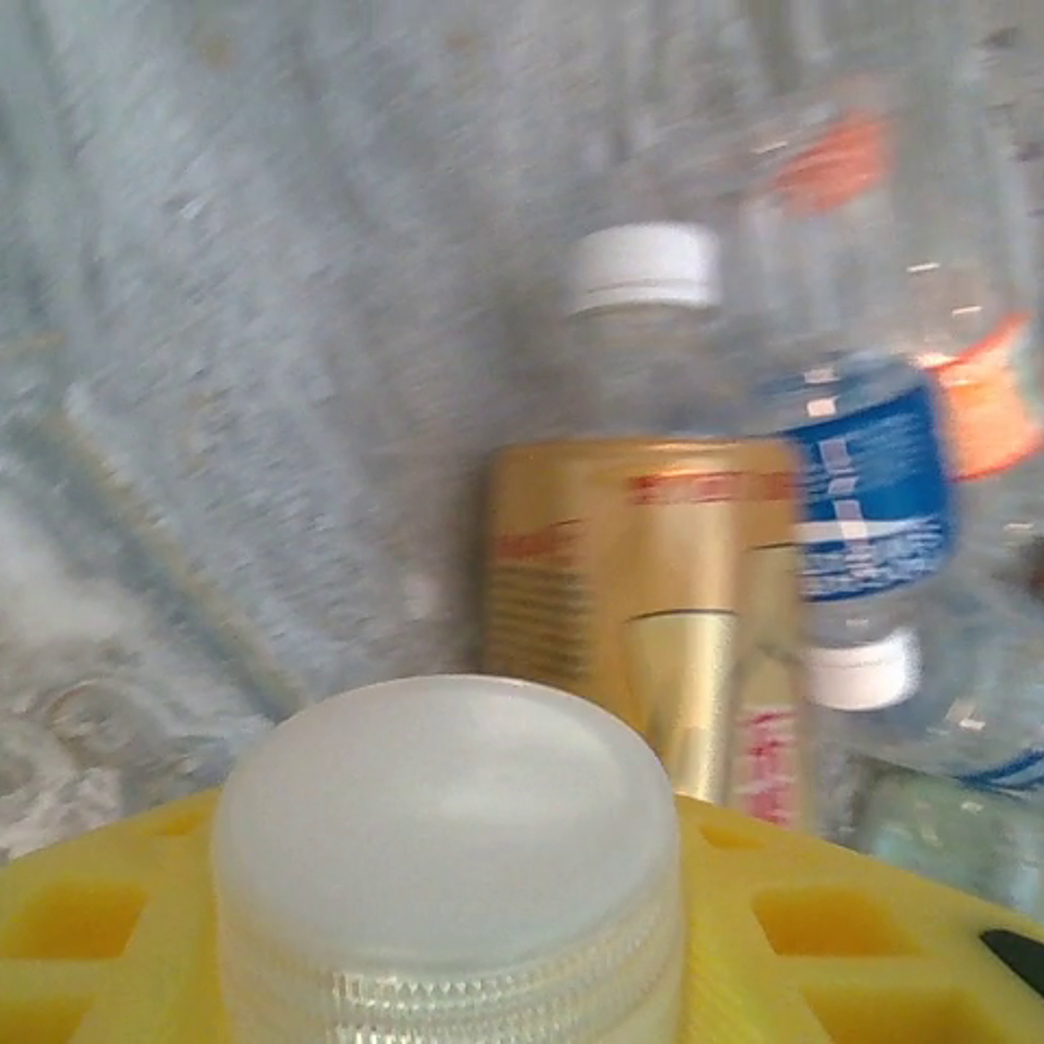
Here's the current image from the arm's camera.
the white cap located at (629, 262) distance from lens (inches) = 7
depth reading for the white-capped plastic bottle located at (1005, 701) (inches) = 10
